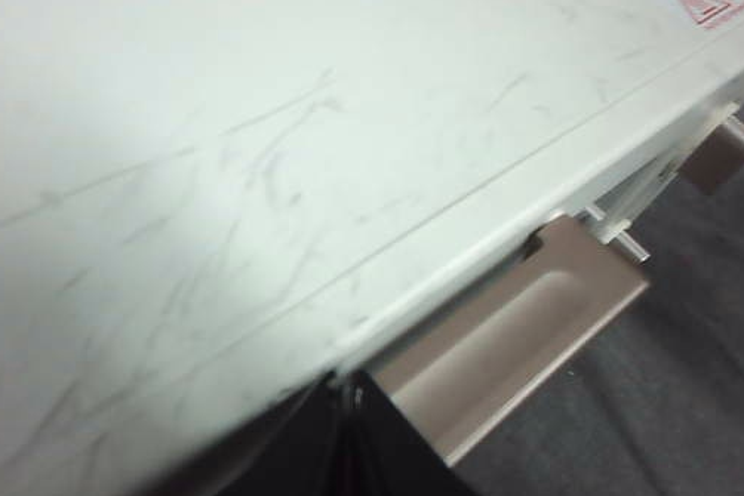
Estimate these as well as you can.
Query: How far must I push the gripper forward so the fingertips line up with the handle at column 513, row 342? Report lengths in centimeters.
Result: ~1.5 cm
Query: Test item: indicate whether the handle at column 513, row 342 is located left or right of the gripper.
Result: right
